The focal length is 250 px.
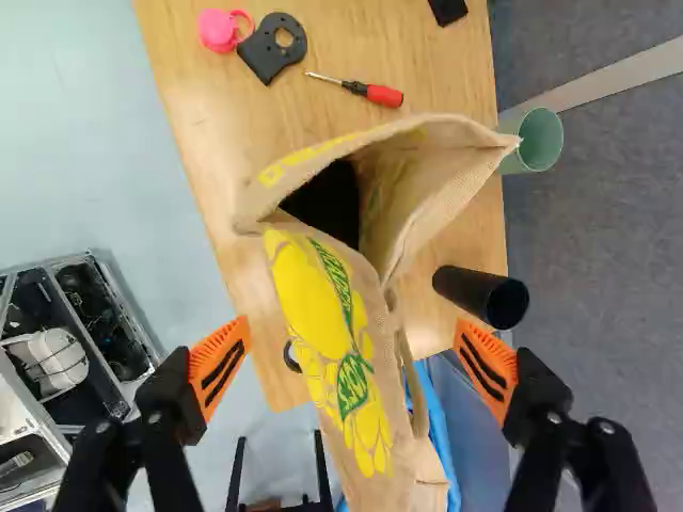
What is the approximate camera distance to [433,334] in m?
0.592

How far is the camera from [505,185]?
0.608m

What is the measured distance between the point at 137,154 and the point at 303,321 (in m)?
1.043

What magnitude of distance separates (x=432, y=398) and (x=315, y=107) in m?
1.259

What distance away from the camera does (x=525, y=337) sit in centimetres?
67.3

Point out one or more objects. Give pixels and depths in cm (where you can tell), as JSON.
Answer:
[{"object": "loose handle", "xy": [412, 380]}, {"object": "screwdriver", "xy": [382, 95], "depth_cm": 44.8}]

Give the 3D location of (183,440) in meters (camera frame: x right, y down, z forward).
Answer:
(-0.075, 0.077, 0.112)

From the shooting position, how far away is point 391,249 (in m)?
0.223

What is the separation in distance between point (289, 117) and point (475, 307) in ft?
1.470

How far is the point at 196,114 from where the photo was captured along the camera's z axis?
397 mm

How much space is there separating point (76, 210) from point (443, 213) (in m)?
1.329

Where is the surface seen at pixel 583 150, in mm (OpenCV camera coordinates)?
(402, -201, 432)

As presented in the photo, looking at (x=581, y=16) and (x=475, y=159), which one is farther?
(x=581, y=16)

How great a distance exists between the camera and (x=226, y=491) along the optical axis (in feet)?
4.308

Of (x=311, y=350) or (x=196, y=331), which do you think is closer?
(x=311, y=350)

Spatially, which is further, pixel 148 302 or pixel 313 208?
pixel 148 302

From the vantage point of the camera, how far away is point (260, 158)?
0.433 metres

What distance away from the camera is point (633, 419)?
457 millimetres
